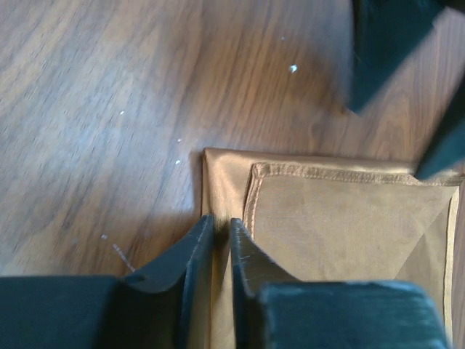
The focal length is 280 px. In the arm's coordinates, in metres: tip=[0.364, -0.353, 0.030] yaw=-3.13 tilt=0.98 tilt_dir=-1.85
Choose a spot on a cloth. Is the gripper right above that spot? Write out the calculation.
Cloth: pixel (335, 219)
Spot straight below the gripper: (214, 222)
Offset right in the image ~ 0.095 m
Offset up in the image ~ -0.001 m
Image right, in the arm's axes = (cos(yaw), sin(yaw)) = (cos(-3.13), sin(-3.13)) = (-1.000, -0.012)
Image up, in the arm's axes = (-sin(yaw), cos(yaw)) = (0.012, -1.000)
Move = offset right * image right + offset up * image up = 0.095 * (-1.000, -0.012) + (-0.001) * (0.012, -1.000) = (-0.095, 0.000) m
New position = tip + move = (0.364, -0.353) + (-0.095, 0.000) = (0.269, -0.353) m
Distance to move = sqrt((-0.095)**2 + 0.000**2) = 0.095 m
Lined up (within 0.02 m)? 0.095 >= 0.02, so no
